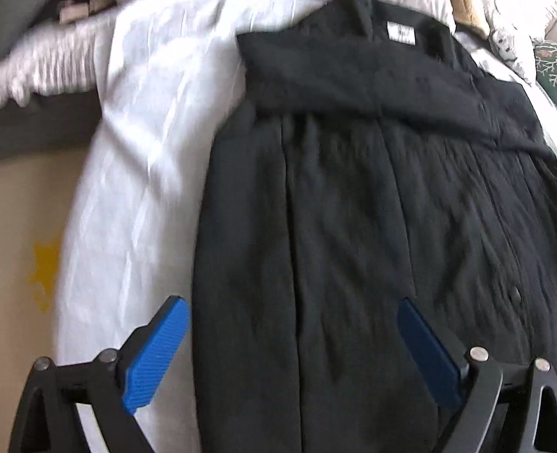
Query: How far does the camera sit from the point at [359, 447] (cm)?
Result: 12.6 cm
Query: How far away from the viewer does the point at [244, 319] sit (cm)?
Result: 16.6 cm
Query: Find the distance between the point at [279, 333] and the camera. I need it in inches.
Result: 6.4 in
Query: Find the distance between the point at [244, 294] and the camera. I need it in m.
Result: 0.174 m
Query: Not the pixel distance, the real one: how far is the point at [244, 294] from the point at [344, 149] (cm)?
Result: 16.9 cm
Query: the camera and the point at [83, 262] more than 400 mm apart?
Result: nope
